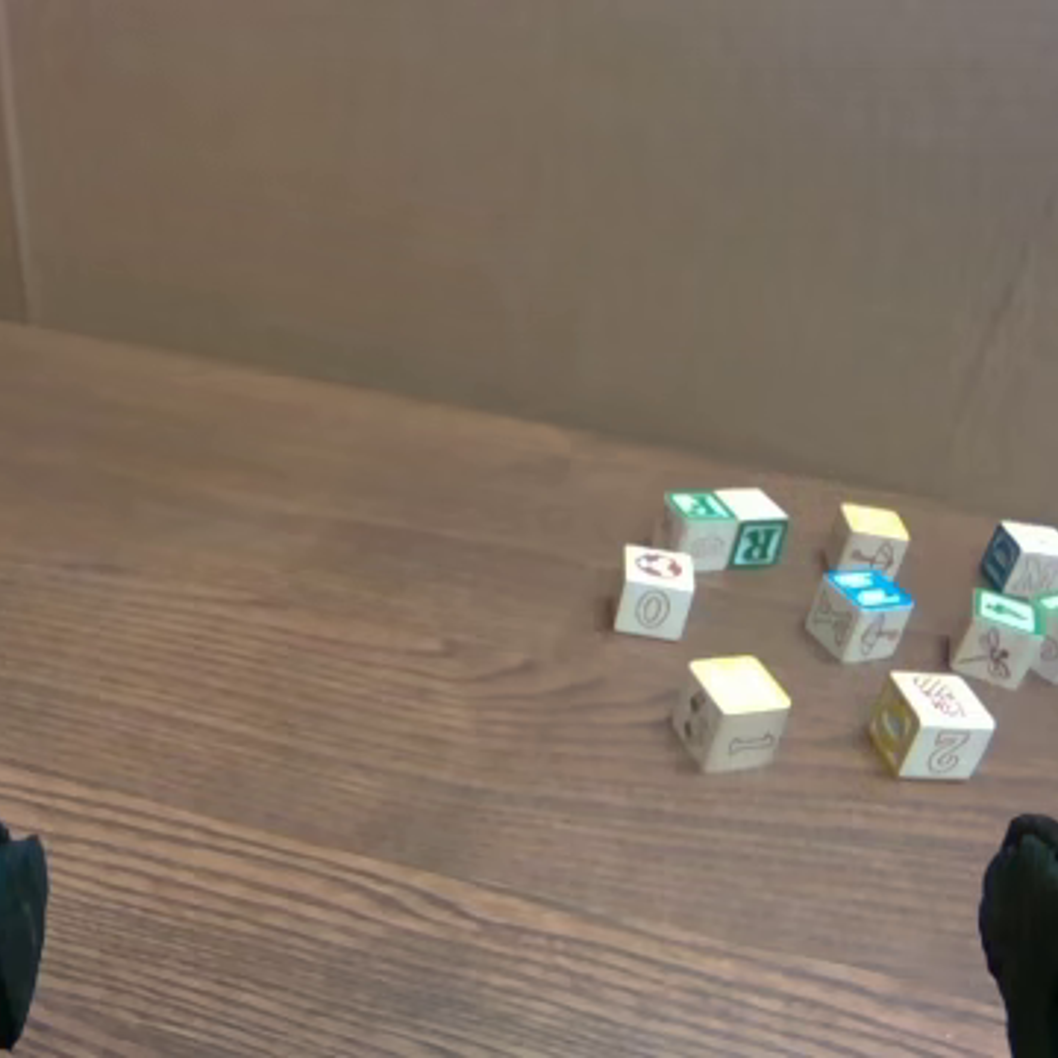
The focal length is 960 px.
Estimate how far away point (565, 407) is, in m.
0.643
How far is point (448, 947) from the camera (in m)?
0.281
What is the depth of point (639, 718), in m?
0.381
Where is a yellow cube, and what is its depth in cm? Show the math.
Pixel: (739, 706)
Edge pixels: (674, 715), (789, 715)
Apparent size = 789 - 674 = 115 px
Real size ≈ 4.2 cm
Distance from the camera = focal length * real size / apparent size = 960 * 4.2 / 115 = 35.1 cm
